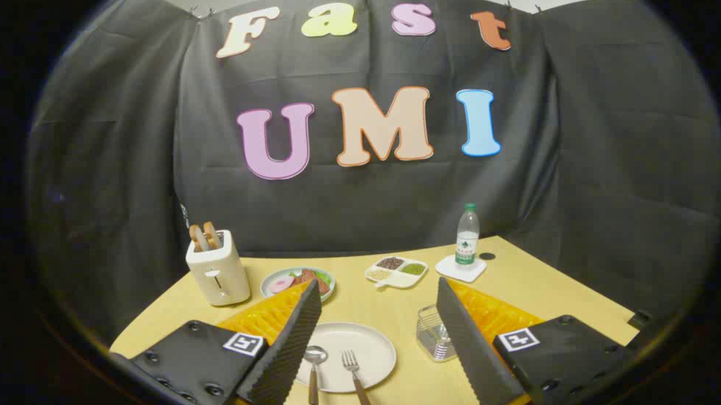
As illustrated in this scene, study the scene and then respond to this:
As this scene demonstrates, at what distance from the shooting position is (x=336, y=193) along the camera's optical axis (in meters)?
0.870

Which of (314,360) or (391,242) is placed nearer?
(314,360)

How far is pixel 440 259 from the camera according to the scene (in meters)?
0.753

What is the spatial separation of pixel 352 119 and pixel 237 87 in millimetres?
506

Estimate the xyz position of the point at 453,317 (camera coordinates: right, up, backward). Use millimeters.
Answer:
(47, -71, -107)

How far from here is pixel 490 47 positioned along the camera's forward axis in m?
0.759

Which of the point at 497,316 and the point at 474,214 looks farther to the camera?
the point at 474,214

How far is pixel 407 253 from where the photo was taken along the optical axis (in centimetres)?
84.0

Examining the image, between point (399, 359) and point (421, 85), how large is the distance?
0.972m

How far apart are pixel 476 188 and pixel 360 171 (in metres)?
0.471

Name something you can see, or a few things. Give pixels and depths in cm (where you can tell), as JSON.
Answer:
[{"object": "fork", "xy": [357, 381]}, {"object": "table", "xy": [552, 282], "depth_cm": 46.7}, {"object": "spoon", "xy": [315, 372]}, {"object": "wire holder", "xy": [436, 334]}, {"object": "plate", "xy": [368, 347], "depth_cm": 37.8}]

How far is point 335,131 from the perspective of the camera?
821 mm

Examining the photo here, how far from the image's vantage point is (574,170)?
75.9cm

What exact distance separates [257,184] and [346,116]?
1.440 ft

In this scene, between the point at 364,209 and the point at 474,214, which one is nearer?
the point at 474,214

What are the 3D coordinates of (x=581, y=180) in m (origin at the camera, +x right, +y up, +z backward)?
(0.971, 0.093, -0.721)

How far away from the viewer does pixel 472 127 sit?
0.835 m

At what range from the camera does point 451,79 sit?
0.793 meters
